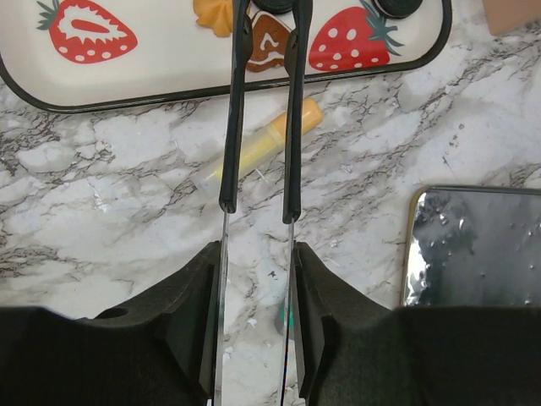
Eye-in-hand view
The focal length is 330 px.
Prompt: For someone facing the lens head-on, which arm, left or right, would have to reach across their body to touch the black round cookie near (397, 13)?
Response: Right

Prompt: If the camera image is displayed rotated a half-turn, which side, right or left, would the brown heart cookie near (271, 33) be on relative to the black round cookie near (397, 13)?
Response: Right

